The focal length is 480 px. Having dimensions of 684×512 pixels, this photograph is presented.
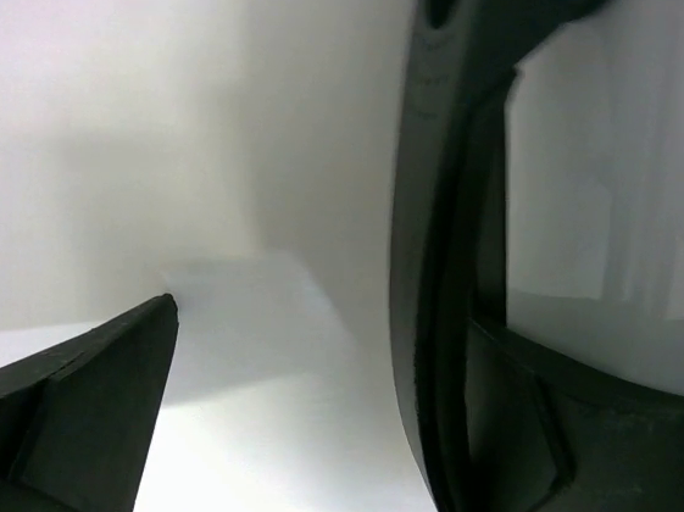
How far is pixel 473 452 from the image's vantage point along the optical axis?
0.116m

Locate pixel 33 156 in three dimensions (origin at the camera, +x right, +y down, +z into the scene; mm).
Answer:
(-80, -26, 117)

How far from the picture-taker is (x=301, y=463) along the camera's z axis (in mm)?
190

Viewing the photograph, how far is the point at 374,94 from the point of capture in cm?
13.6

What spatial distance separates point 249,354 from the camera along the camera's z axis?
0.526 ft

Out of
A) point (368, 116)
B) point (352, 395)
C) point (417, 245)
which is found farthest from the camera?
point (352, 395)

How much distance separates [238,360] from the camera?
6.31 inches

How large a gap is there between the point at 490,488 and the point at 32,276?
131 mm

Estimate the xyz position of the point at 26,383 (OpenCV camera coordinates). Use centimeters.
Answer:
(-5.4, 2.2, 7.7)

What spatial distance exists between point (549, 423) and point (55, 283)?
0.129m

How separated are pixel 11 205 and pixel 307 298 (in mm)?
89

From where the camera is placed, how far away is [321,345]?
0.168m

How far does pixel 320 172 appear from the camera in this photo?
0.141m

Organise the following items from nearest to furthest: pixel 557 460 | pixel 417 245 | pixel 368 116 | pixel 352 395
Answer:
pixel 557 460
pixel 417 245
pixel 368 116
pixel 352 395

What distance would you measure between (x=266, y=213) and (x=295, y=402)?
0.251 ft

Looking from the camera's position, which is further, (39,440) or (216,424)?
(216,424)

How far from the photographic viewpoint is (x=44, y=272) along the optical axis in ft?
0.422

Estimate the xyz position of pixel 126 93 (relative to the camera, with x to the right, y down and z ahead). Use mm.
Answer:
(-56, -42, 117)

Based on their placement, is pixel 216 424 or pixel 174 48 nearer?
pixel 174 48

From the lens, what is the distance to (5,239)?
0.122 metres

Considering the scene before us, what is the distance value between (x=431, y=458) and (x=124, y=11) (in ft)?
0.438

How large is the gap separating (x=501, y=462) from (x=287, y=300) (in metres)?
0.083

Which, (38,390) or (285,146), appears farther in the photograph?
(285,146)
